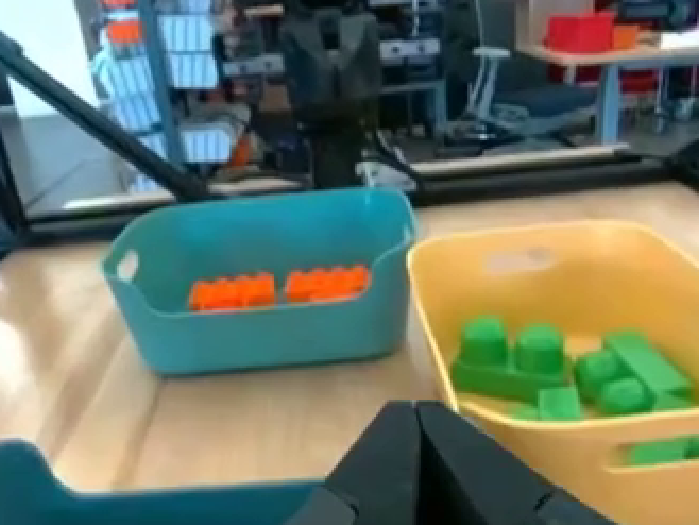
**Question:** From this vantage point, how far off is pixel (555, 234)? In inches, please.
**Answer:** Maybe 16.3 in.

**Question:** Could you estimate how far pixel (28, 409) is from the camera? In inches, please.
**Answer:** Maybe 16.5 in.

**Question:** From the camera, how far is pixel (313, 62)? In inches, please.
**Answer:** I'd say 20.0 in.

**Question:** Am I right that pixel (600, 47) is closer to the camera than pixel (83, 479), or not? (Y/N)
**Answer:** N

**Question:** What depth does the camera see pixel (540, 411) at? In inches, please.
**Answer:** Its depth is about 12.5 in.

